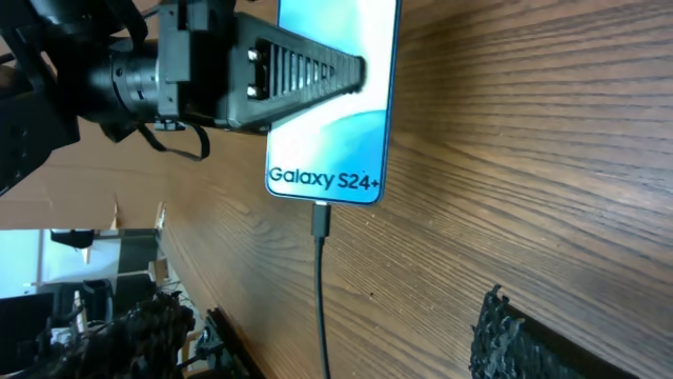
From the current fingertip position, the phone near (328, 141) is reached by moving 0 cm left, 1 cm up and 12 cm forward.
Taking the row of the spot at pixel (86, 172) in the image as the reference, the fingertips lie below it.
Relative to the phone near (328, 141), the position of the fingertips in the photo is lower.
